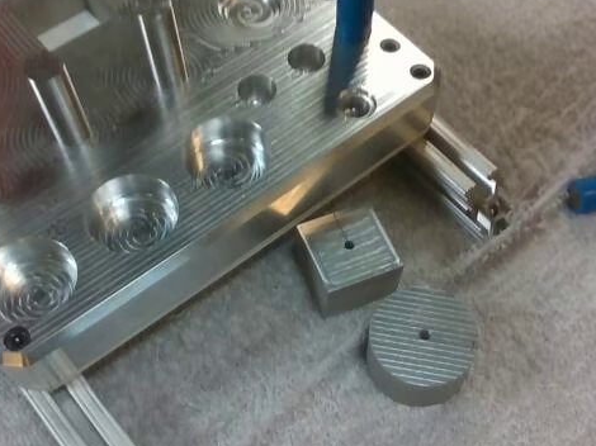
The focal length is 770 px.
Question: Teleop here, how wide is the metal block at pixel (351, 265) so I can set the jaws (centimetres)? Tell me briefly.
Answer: The metal block at pixel (351, 265) is approximately 4.3 cm in width.

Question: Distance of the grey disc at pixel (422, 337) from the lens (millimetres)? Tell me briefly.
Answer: The grey disc at pixel (422, 337) appears at a camera distance of 346 mm.

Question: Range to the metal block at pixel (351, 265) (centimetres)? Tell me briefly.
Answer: The camera sees the metal block at pixel (351, 265) at a depth of 36.2 cm.

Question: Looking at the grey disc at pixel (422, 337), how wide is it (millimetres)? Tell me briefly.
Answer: The real width of the grey disc at pixel (422, 337) is roughly 47 mm.

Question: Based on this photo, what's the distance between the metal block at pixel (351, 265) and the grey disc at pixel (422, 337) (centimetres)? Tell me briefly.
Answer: The metal block at pixel (351, 265) and the grey disc at pixel (422, 337) are 4.8 cm apart.

